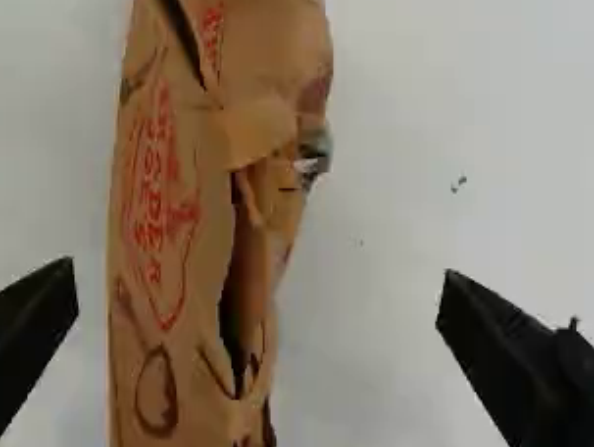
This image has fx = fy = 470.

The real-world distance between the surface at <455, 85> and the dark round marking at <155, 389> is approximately 39.6cm.
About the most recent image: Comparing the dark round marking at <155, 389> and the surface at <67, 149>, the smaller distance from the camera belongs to the dark round marking at <155, 389>.
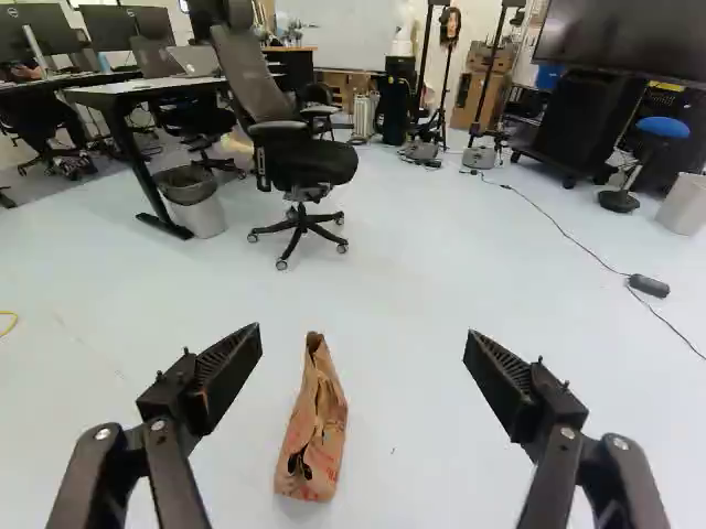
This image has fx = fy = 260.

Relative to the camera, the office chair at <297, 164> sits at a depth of 129.0cm.
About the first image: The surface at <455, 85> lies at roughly 48.1cm from the camera.
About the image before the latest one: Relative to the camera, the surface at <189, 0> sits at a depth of 14.0cm.
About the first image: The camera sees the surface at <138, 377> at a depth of 31.1cm.
